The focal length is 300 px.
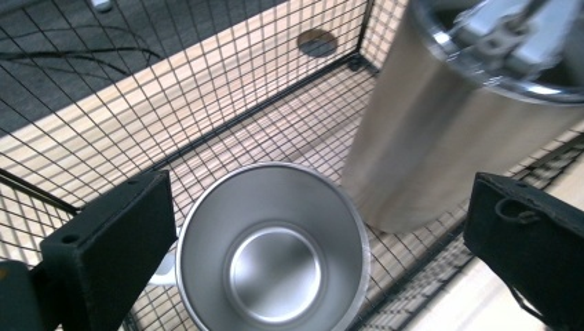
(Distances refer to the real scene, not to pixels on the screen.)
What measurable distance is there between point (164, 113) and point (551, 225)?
311mm

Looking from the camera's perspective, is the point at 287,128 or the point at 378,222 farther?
the point at 287,128

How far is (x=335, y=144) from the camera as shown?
0.289 meters

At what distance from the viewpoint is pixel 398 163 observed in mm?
163

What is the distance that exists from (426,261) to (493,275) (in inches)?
2.24

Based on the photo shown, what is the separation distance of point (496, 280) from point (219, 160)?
25.3 centimetres

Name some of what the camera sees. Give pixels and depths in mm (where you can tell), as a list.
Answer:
- tumbler (446,130): 123 mm
- empty mug (272,254)

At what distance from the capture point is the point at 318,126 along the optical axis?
29.8 cm

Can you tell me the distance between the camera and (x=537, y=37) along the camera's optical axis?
4.63 inches

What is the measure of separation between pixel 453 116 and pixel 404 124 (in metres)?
0.027

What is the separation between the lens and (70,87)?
1079 millimetres

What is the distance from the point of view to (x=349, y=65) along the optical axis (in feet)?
1.094

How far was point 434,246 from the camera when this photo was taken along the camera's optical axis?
24.2cm

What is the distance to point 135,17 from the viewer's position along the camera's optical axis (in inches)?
50.61

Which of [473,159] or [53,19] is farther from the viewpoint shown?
[53,19]

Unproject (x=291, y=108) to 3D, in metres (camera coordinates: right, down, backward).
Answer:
(-0.001, -0.059, -0.307)

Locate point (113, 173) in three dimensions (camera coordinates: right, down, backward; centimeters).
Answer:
(-16.5, 0.7, -27.5)

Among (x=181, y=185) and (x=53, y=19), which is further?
(x=53, y=19)
